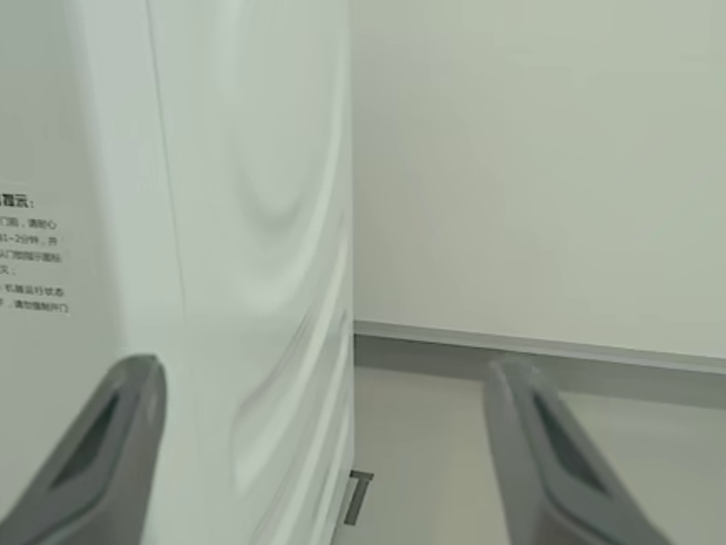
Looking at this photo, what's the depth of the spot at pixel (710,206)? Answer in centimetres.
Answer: About 89.0 centimetres from the camera.
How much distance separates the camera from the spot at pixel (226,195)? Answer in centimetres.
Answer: About 39.9 centimetres.
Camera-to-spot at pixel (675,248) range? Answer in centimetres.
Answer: Estimated at 91.3 centimetres.
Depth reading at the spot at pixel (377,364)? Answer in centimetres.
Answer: Approximately 110.3 centimetres.
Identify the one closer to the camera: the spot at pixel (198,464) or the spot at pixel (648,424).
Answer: The spot at pixel (198,464) is closer to the camera.
